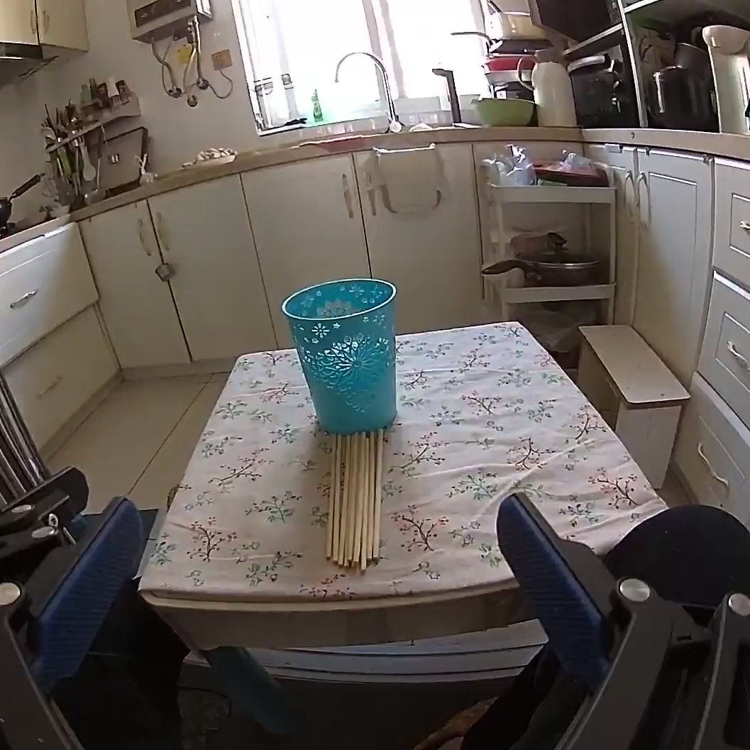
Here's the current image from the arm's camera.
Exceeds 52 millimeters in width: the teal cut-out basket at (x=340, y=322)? yes
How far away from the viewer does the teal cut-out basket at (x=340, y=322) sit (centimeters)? 43.7 centimeters
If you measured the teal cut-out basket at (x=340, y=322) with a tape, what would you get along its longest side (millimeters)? 193 millimeters
